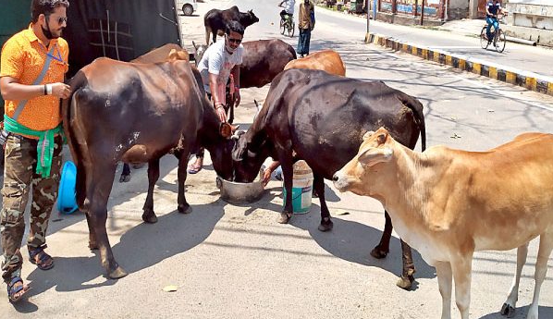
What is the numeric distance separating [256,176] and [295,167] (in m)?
0.61

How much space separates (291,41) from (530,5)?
8.20 metres

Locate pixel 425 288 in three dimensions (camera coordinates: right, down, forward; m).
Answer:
(1.05, 0.91, 4.02)

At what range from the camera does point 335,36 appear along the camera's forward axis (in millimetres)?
22610

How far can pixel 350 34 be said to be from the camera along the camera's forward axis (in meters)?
23.6

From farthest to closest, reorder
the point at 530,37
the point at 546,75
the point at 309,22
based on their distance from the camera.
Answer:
the point at 530,37 → the point at 309,22 → the point at 546,75

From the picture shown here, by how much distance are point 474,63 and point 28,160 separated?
11.7m

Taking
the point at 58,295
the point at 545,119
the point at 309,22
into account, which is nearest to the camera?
the point at 58,295

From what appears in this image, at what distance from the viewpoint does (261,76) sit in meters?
9.10

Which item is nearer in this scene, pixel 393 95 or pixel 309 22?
pixel 393 95

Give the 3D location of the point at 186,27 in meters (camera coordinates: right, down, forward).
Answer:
(-3.90, -5.72, 24.58)

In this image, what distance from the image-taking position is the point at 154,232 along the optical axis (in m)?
5.03

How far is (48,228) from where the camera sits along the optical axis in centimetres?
501

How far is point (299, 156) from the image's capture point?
514 centimetres

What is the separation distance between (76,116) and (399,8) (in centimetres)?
2872

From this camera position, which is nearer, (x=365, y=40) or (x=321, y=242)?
(x=321, y=242)

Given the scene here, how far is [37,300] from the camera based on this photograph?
385 cm

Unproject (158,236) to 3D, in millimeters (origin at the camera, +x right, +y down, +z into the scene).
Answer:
(-1024, 666, 4946)

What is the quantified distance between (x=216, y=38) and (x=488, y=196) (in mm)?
12899

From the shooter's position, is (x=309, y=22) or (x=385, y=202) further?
(x=309, y=22)

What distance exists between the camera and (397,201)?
3.12 meters

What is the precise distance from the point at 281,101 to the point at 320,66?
2.17 m

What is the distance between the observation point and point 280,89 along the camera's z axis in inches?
199
